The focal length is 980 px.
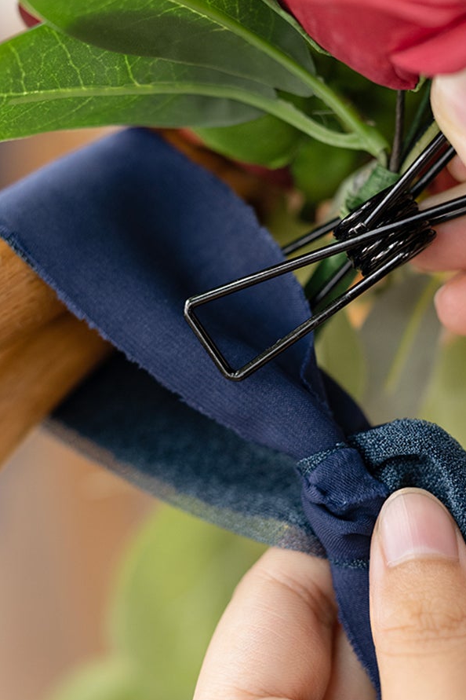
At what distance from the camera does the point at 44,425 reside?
1.11 ft

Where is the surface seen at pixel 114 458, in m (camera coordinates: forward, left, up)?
(0.33, 0.04, -0.04)

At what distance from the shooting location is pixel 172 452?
1.07ft

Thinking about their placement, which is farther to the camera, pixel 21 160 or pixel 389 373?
pixel 21 160

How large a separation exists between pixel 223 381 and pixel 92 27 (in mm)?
104

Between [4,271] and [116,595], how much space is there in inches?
8.7

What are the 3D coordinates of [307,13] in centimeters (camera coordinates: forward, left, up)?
(20, -2, 7)

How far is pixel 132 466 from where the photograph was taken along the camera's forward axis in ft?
1.07

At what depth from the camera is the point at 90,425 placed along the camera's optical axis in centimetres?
34

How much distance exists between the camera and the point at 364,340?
36cm

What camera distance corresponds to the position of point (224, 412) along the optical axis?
0.93 feet

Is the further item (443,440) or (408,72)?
(443,440)

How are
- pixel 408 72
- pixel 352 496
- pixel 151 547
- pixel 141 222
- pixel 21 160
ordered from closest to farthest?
pixel 408 72 → pixel 352 496 → pixel 141 222 → pixel 151 547 → pixel 21 160

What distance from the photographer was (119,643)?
46 cm

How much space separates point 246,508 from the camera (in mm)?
300

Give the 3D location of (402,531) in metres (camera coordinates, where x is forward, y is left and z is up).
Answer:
(0.26, -0.04, -0.05)

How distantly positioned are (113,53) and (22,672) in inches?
33.7

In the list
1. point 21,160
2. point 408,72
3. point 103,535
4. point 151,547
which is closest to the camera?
point 408,72

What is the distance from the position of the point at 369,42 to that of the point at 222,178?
0.14m

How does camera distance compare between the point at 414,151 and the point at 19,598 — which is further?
the point at 19,598

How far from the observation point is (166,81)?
0.87 feet

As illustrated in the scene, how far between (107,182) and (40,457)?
683mm

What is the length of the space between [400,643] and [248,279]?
10 cm
